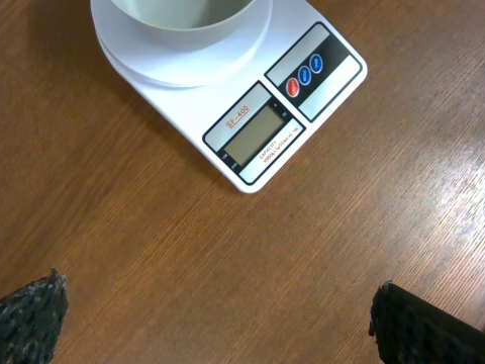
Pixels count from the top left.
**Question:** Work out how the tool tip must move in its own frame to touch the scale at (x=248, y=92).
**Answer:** Right by 19 mm / up by 21 mm / forward by 200 mm

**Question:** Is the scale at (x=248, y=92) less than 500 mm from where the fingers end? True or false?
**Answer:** True

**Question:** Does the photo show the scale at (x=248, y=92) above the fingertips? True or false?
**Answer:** True

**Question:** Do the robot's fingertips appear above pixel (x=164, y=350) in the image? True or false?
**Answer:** True

